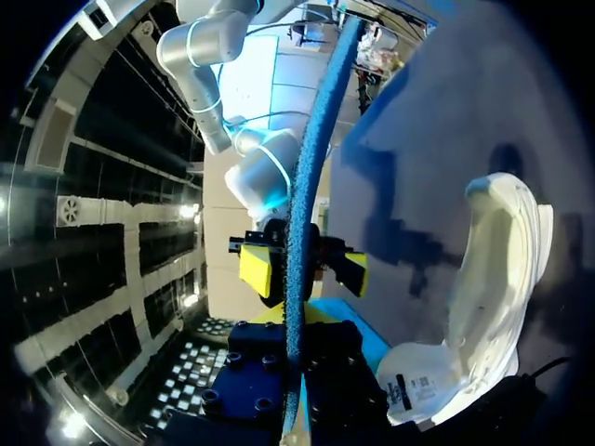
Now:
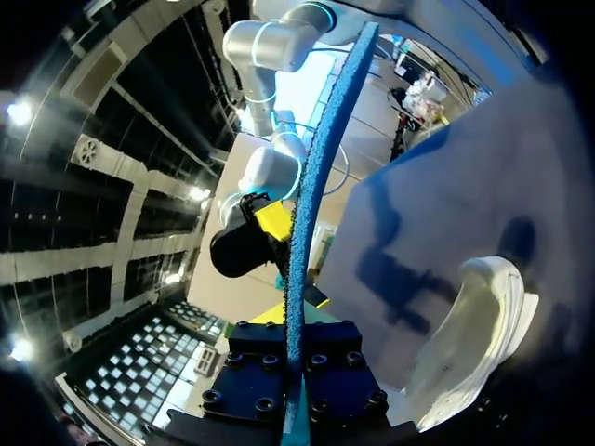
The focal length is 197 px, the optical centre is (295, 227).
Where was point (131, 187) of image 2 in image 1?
[122, 228]
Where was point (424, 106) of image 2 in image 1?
[378, 57]
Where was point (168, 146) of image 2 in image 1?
[145, 176]
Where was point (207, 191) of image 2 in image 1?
[196, 205]
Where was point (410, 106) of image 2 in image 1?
[364, 61]
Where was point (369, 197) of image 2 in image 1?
[351, 158]
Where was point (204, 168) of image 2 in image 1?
[185, 185]
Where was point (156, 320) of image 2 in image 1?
[188, 345]
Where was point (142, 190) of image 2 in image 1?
[134, 226]
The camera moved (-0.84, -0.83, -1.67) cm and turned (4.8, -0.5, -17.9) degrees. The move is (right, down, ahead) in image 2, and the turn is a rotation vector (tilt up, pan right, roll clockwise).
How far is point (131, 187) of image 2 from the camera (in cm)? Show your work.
Same point in image 1: (122, 228)
Lens distortion: too large to triangulate
Estimated depth ~ 342.5 cm
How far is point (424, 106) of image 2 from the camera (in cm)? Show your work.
Same point in image 1: (378, 57)
Lens distortion: too large to triangulate
Estimated depth ~ 147.0 cm
